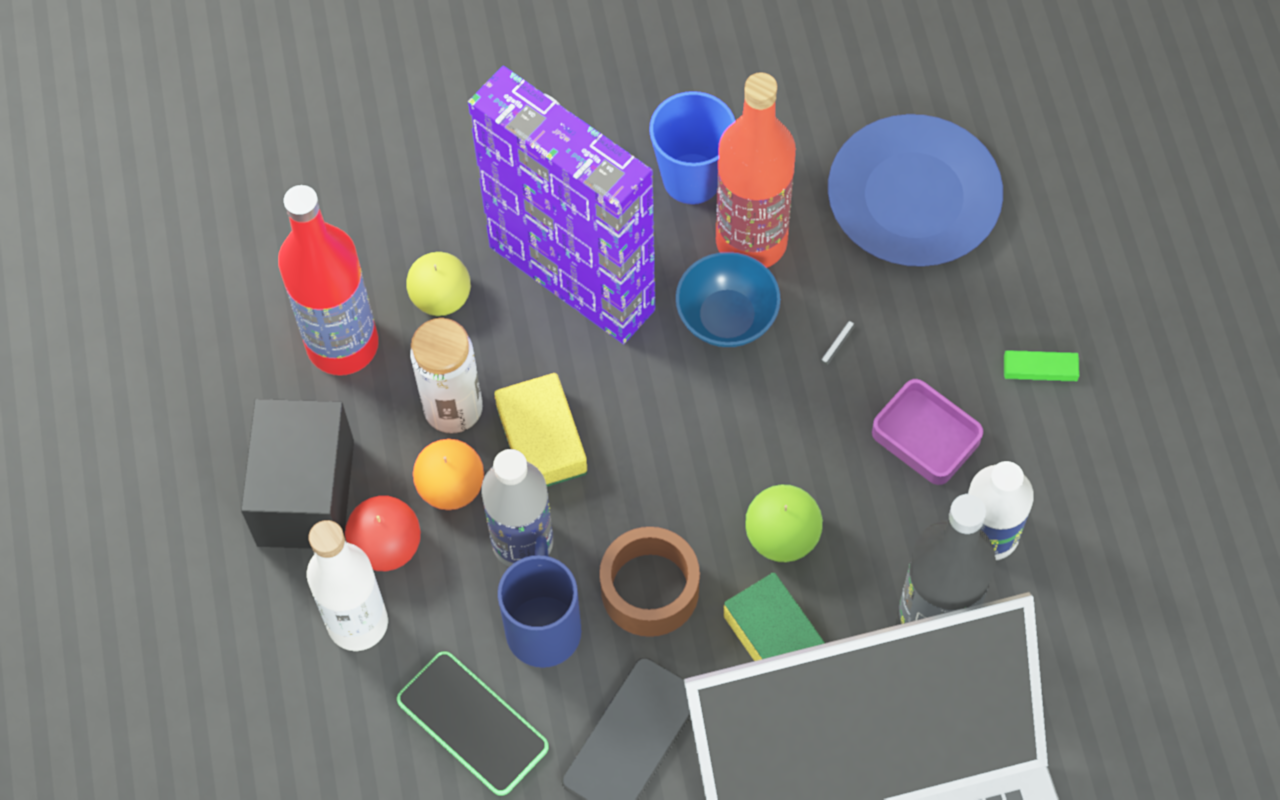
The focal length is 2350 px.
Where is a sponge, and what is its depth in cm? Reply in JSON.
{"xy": [770, 620], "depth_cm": 229.2}
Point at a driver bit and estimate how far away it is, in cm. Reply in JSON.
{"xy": [837, 343], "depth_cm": 245.0}
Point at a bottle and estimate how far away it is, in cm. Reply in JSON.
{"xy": [1003, 504], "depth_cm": 225.3}
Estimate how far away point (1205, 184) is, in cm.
253.4
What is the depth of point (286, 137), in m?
2.574
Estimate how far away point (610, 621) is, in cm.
233.4
